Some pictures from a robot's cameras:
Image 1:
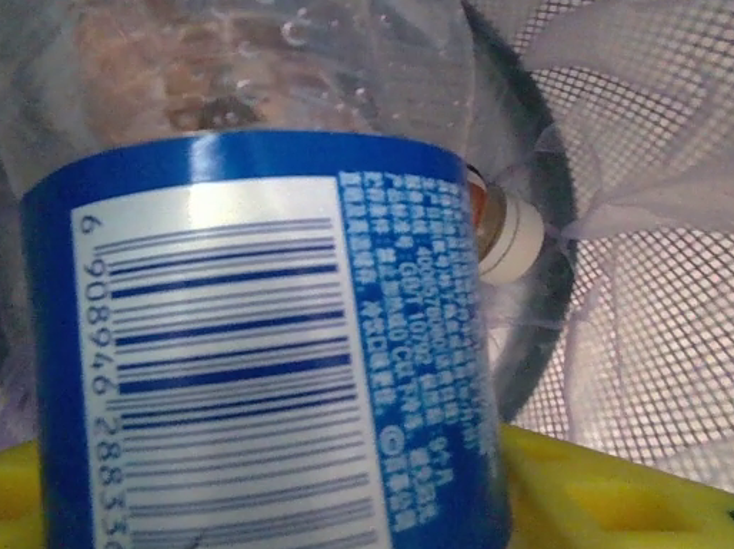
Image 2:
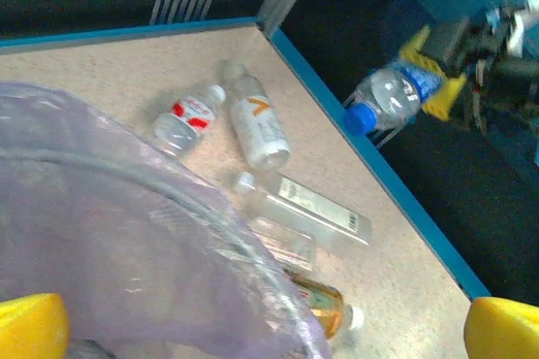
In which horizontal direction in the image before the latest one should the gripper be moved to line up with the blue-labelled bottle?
left

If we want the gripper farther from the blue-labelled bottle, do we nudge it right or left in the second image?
left

